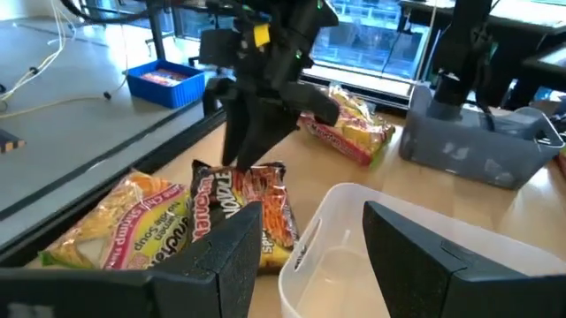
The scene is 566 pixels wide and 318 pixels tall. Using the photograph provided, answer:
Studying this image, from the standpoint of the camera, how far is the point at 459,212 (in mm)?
371

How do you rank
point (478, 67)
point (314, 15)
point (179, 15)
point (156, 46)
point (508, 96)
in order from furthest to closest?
1. point (179, 15)
2. point (156, 46)
3. point (508, 96)
4. point (478, 67)
5. point (314, 15)

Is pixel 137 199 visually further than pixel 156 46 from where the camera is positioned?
No

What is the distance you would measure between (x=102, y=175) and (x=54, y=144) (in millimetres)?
547

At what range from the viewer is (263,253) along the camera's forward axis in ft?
0.86

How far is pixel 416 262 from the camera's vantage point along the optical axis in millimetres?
69

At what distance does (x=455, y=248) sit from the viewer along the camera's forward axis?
0.07 meters

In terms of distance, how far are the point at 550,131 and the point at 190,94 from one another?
95.46 inches

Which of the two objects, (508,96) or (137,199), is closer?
(137,199)

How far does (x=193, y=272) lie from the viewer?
2.24 inches

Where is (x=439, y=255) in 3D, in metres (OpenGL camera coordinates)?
(0.035, -0.021, -0.064)

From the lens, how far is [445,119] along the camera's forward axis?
0.52 m

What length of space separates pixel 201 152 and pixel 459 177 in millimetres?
395

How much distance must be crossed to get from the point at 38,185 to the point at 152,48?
87.27 inches

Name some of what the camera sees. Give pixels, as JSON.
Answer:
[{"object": "dark packet", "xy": [239, 208]}]

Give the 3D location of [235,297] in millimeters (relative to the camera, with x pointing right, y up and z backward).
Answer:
(-12, -34, -71)

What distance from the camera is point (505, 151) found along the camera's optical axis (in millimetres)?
382

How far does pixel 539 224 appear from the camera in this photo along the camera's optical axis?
1.187 feet
